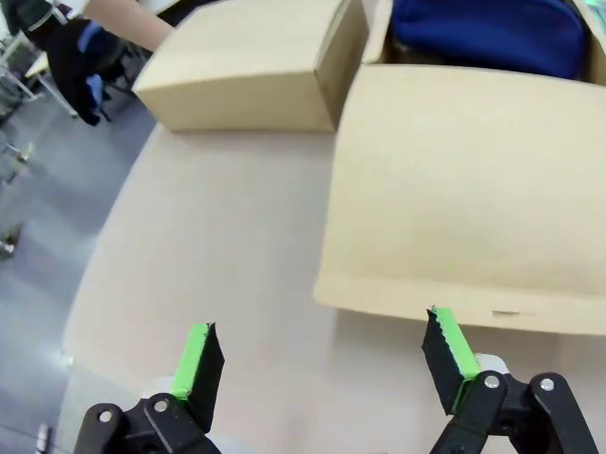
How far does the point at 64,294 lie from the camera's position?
1.490 metres

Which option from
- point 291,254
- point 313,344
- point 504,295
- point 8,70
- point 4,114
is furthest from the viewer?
point 4,114

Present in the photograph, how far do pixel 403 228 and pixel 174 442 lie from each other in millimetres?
175

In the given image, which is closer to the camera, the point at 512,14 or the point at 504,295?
the point at 504,295

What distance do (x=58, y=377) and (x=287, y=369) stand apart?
1.598 metres

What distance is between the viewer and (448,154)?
22.3 centimetres

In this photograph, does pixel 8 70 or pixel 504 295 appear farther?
pixel 8 70

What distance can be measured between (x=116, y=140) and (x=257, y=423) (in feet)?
6.730

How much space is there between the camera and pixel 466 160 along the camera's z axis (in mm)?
216

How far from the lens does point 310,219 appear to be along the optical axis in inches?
13.13

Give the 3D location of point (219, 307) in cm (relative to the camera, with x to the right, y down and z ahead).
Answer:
(-7.6, 7.3, 32.0)

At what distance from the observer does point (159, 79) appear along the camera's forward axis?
37.3cm

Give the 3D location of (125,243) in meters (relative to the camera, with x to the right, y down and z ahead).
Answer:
(-0.209, 0.018, 0.395)

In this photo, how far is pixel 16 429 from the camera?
122.5 cm

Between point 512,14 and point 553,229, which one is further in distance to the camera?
point 512,14

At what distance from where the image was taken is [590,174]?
179mm

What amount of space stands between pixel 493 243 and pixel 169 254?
12.09 inches

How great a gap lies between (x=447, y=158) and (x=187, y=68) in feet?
0.969

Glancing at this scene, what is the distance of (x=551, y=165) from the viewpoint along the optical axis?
19.3 cm

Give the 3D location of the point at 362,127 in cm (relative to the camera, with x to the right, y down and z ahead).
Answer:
(4.3, -7.2, 25.5)

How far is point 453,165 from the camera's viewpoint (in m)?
0.218

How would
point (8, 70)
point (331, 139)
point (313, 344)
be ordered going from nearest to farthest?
point (313, 344) → point (331, 139) → point (8, 70)

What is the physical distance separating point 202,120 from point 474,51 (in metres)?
0.316
